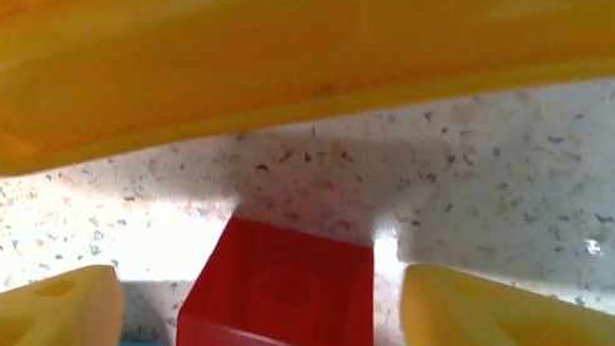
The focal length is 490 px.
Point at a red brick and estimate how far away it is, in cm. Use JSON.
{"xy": [282, 302], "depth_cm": 8.5}
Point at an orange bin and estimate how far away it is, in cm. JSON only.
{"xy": [263, 40], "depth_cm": 5.4}
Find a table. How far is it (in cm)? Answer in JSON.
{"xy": [500, 165], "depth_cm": 9.1}
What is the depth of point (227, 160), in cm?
10.4
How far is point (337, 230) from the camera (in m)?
0.103
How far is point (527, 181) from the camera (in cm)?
9.1
